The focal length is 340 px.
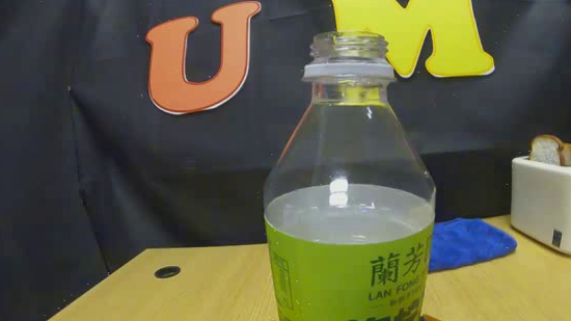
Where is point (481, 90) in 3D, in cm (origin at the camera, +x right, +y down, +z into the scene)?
(36.3, -16.1, 54.1)

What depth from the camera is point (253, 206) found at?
65.9 centimetres

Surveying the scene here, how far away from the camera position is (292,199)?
0.338ft

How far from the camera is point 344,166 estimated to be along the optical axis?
0.101m

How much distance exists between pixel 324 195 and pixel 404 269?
3.7 centimetres

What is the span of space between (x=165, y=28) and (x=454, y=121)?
2.210ft

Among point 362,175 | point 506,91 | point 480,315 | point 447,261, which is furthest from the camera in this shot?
point 506,91

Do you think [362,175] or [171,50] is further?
[171,50]

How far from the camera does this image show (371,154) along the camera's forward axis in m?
0.101

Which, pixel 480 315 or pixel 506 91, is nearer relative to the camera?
pixel 480 315

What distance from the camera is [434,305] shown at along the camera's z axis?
330 mm

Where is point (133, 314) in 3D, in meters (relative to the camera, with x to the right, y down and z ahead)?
(-0.226, 0.233, 0.387)

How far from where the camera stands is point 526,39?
0.508 metres

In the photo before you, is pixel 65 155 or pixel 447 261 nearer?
pixel 447 261

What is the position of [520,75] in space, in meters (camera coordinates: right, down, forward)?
(0.451, -0.207, 0.518)

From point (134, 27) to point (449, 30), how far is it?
72.3 cm

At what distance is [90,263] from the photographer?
72.0 centimetres

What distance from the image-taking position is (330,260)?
0.306 ft

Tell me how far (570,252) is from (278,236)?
48.8 cm

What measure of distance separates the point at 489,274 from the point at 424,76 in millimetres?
410

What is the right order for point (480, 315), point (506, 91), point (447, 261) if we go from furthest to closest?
point (506, 91) → point (447, 261) → point (480, 315)

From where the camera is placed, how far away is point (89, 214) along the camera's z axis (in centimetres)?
74.6

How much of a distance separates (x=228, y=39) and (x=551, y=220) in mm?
706
